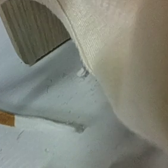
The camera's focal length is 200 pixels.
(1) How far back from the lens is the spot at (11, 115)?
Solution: Approx. 15 centimetres.
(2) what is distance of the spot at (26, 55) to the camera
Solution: Approx. 16 centimetres.
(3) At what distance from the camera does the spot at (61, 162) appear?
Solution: Approx. 13 centimetres.
